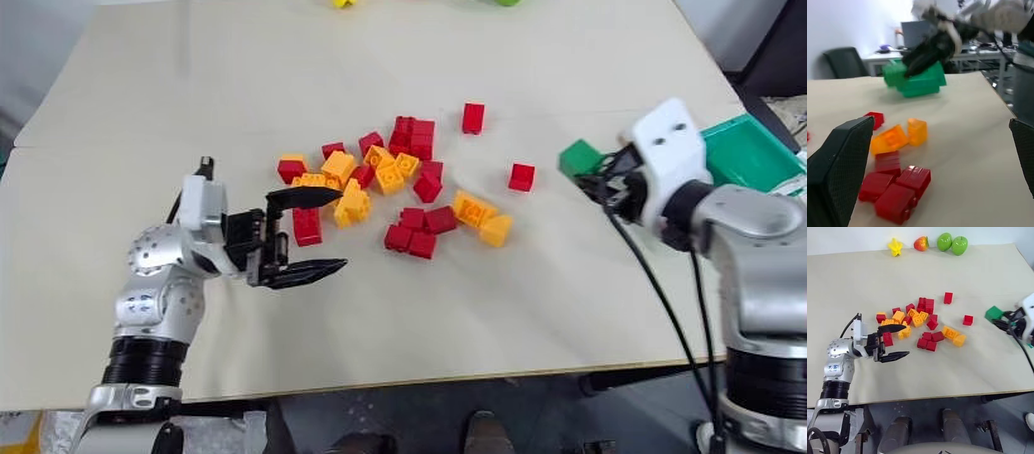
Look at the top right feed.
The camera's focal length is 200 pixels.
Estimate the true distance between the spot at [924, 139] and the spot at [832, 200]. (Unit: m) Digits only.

0.264

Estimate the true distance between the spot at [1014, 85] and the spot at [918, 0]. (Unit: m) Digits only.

0.706

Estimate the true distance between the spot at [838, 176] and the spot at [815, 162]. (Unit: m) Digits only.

0.008

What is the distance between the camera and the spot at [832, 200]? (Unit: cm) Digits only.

6.1

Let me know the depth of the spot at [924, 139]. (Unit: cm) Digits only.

32.3

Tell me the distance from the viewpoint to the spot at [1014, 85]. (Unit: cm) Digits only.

87.1

